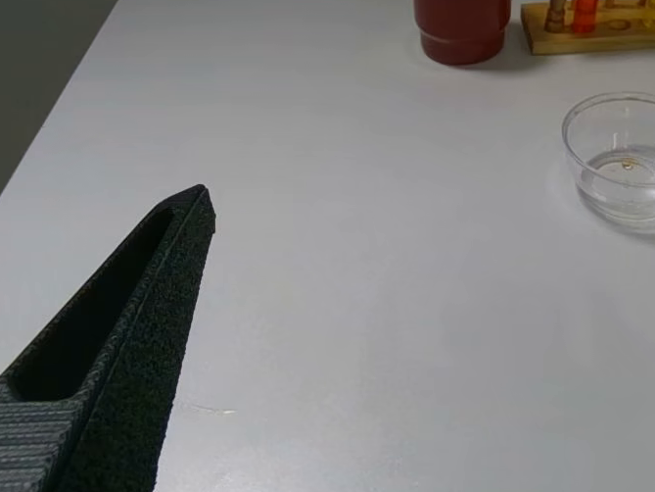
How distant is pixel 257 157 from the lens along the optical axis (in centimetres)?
45.1

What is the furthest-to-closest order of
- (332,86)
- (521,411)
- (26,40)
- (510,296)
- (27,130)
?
1. (27,130)
2. (26,40)
3. (332,86)
4. (510,296)
5. (521,411)

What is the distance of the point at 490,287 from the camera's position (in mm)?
342

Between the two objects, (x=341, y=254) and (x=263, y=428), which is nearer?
(x=263, y=428)

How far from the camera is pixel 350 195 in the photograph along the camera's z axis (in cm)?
40.9

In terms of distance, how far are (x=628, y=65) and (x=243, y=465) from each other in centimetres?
38.7

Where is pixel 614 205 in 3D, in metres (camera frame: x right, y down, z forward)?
(0.175, -0.025, 0.364)

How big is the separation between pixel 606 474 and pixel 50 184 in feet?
1.305

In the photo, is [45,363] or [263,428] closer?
[45,363]

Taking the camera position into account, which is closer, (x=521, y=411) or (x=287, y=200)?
(x=521, y=411)

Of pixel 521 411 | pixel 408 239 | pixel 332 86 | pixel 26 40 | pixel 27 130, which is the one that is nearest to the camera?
pixel 521 411

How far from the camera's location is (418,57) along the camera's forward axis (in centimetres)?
49.8

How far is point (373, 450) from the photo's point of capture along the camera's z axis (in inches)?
11.58

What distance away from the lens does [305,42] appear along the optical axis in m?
0.537

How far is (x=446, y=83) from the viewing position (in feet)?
1.540

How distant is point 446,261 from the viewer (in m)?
0.360

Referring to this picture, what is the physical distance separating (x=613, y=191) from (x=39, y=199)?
0.378m

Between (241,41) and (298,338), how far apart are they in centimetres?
31.3

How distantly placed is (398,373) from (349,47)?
0.308 meters

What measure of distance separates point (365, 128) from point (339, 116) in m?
0.026

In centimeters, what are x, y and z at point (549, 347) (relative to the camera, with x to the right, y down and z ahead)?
(11.4, 5.2, 31.1)

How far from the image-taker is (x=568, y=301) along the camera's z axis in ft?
1.073

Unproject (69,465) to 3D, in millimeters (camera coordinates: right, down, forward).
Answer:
(-28, 24, 74)
